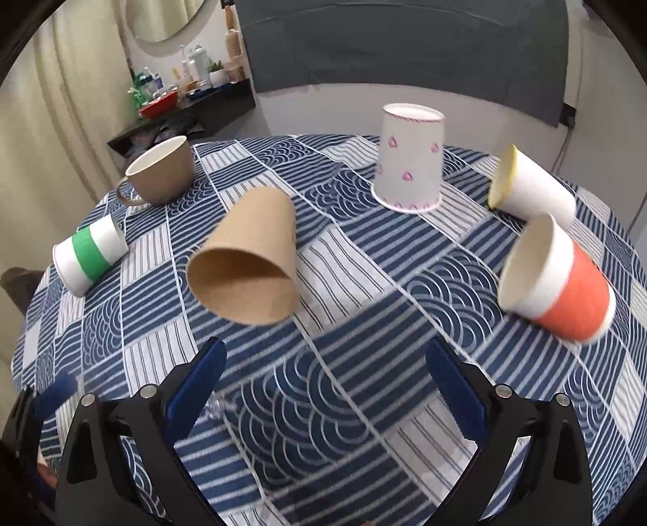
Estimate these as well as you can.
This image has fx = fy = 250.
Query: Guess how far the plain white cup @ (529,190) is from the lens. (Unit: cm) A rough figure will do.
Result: Approximately 16 cm
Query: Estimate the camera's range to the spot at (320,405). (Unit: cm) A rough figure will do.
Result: Approximately 13 cm
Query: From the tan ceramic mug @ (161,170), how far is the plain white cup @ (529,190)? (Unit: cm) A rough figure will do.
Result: Approximately 40 cm
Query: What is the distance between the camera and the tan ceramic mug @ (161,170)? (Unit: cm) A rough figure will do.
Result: Approximately 24 cm
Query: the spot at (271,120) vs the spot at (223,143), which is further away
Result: The spot at (271,120)
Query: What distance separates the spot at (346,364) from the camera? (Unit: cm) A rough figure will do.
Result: Approximately 14 cm
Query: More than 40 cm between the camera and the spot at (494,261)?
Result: No
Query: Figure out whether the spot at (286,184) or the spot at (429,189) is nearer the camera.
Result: The spot at (429,189)
